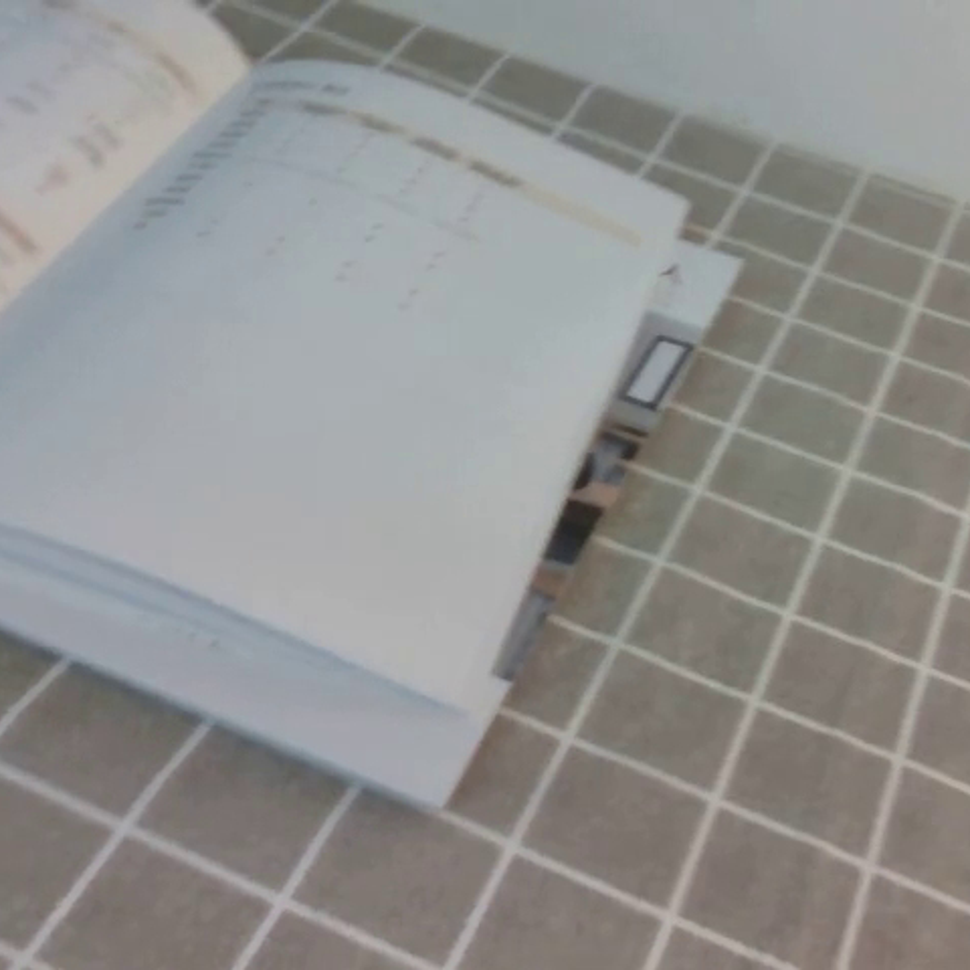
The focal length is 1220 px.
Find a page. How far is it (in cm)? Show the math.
Pixel: (306, 393)
Edge pixels: (68, 254), (577, 467)
Size in the image = √((577 - 68)² + (467 - 254)²) = 552 px
True size ≈ 20.0 cm
Distance from the camera = focal length · true size / size in the image = 1220 · 20.0 / 552 = 44.2 cm
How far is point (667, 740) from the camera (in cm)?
37.6
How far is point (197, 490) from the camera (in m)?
0.389
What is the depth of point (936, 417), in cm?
48.3
